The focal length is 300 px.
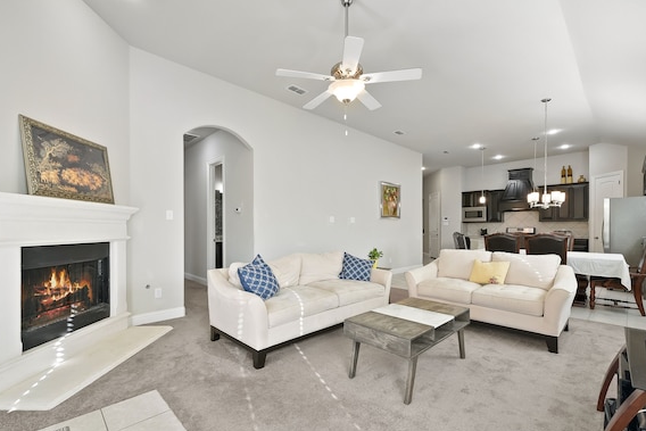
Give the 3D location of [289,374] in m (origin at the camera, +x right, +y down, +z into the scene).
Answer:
(-0.27, 1.25, 2.30)

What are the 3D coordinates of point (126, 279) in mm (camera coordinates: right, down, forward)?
(-2215, 719, 3245)

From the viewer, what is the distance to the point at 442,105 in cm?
497

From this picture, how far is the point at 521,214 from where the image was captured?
8811 mm

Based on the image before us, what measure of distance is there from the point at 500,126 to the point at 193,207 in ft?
21.1

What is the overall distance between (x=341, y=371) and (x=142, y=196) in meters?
2.92

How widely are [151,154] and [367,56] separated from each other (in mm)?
2798

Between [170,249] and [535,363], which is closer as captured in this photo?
[535,363]

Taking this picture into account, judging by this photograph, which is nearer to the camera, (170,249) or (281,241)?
(170,249)

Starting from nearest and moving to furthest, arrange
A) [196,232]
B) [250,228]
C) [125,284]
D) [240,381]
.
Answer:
[240,381], [125,284], [250,228], [196,232]

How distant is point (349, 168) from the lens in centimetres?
613

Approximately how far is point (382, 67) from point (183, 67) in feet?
8.28

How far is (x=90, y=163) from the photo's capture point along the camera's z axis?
2.80m

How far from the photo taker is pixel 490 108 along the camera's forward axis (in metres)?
5.10

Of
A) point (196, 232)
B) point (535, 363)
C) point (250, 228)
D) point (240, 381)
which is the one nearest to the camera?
point (240, 381)

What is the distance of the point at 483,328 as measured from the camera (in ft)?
11.3

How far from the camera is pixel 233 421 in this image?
1.72 meters

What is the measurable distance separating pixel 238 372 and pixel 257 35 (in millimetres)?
3255

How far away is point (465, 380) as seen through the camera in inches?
88.9

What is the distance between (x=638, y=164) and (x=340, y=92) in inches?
310

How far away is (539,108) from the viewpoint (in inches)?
199

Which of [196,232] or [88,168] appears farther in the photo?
[196,232]

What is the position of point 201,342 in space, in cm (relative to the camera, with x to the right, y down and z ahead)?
(-121, 126, 287)
